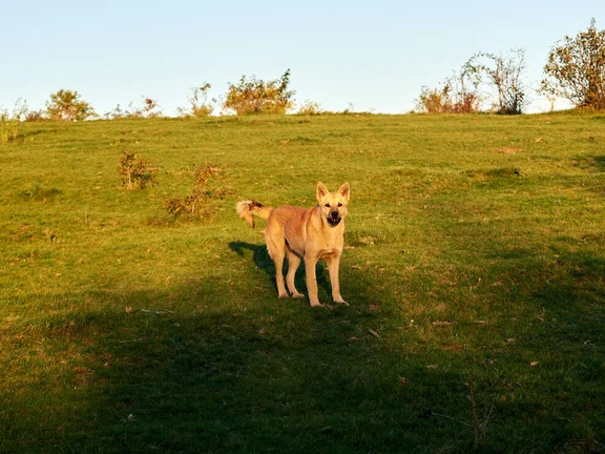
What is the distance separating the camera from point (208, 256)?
1576cm

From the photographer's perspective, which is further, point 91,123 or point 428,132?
point 91,123

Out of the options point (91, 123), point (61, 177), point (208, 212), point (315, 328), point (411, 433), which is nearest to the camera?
point (411, 433)

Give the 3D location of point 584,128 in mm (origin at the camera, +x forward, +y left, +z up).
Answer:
(32519, -13772, 4796)

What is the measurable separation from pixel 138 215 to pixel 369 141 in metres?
14.5

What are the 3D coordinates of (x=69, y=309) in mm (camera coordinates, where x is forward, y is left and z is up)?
(11802, 4113, -1458)

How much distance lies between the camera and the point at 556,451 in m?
6.48

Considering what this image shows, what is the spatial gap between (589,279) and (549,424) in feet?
20.8

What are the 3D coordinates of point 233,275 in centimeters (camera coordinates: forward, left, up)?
(1412, 146, -103)

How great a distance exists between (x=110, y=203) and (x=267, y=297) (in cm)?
1195

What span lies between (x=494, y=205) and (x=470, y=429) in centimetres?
1419

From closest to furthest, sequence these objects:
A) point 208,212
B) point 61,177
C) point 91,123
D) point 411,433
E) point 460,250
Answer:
point 411,433 < point 460,250 < point 208,212 < point 61,177 < point 91,123

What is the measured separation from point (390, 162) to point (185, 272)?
1506 centimetres

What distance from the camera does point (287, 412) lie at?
25.1 feet

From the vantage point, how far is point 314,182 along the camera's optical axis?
24671 mm

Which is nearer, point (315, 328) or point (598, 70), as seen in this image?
point (315, 328)

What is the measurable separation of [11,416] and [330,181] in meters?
17.9

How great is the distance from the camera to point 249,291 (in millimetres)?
12941

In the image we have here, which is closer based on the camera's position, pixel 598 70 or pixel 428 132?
pixel 428 132

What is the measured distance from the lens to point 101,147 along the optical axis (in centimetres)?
3228

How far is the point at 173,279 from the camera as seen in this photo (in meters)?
14.0

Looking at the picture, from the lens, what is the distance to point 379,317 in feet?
36.6

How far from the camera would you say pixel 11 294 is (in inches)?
519
